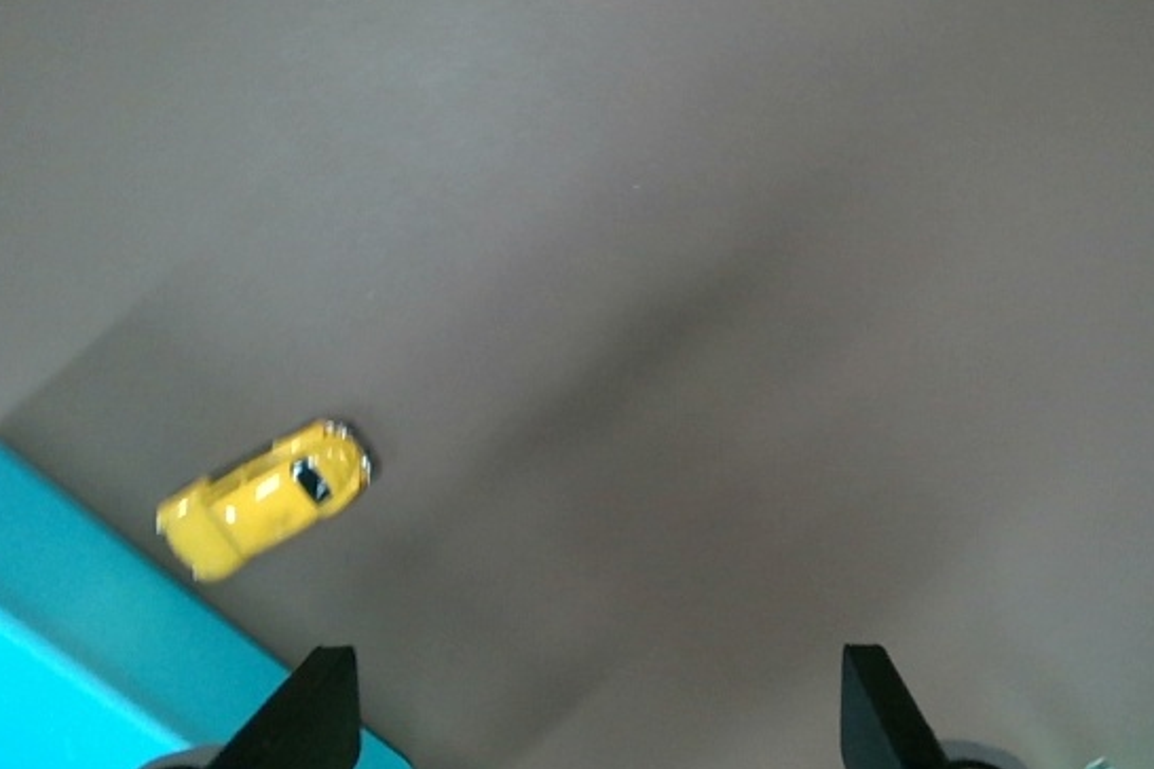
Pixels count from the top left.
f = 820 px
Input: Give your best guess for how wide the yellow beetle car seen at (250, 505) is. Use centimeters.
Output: Looks like 4.4 centimeters.
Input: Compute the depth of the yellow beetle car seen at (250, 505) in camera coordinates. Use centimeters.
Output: It's about 40.6 centimeters away.
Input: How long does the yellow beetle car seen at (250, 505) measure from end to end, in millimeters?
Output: Estimated 107 millimeters.
